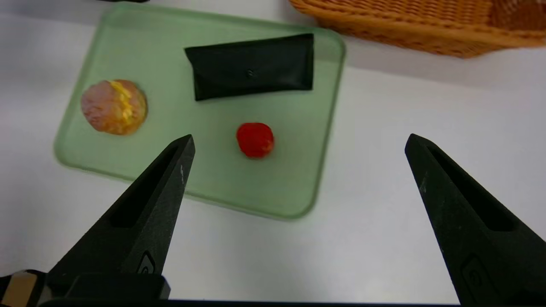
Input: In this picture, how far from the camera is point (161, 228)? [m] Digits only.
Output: 0.085
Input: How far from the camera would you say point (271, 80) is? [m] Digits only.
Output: 0.363
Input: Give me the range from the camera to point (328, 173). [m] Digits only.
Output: 0.360
